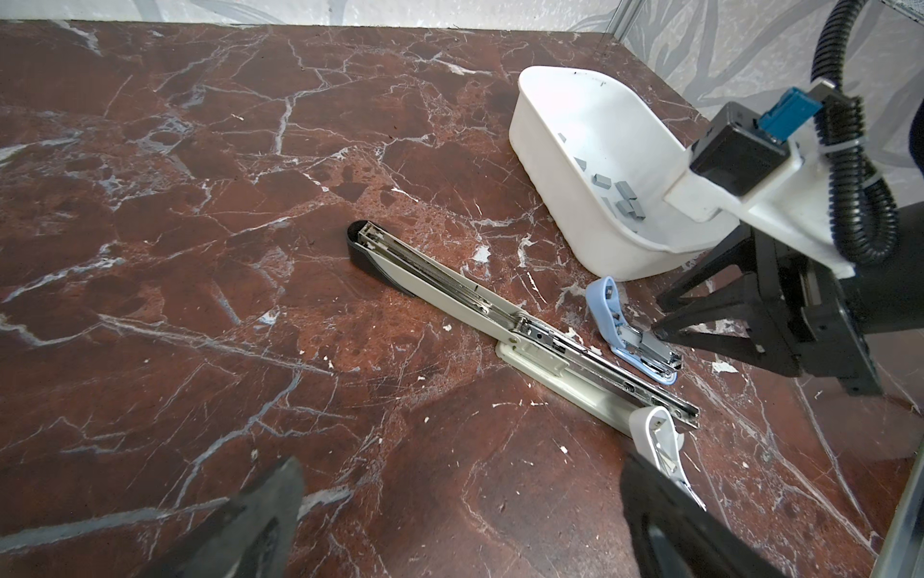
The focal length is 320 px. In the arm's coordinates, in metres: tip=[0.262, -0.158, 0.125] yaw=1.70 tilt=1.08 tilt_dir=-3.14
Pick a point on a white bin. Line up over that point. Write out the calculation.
White bin: at (572, 103)
Spot straight below the gripper: (410, 500)
Gap right in the image: about 0.165 m
Gap up in the image: about 0.391 m
Image right, in the arm's axes = (cos(yaw), sin(yaw)) = (cos(1.70), sin(1.70)) = (-0.129, 0.992)
Image up, in the arm's axes = (-sin(yaw), cos(yaw)) = (-0.992, -0.129)
Move = gap right * image right + gap up * image up = 0.165 * (-0.129, 0.992) + 0.391 * (-0.992, -0.129) = (-0.409, 0.113) m
Target = tip + move = (0.262, -0.158) + (-0.409, 0.113) = (-0.147, -0.045) m
Distance to move = sqrt((-0.409)^2 + 0.113^2) = 0.424 m
Lined up before the move (within 0.02 m)? 0.424 >= 0.02, so no
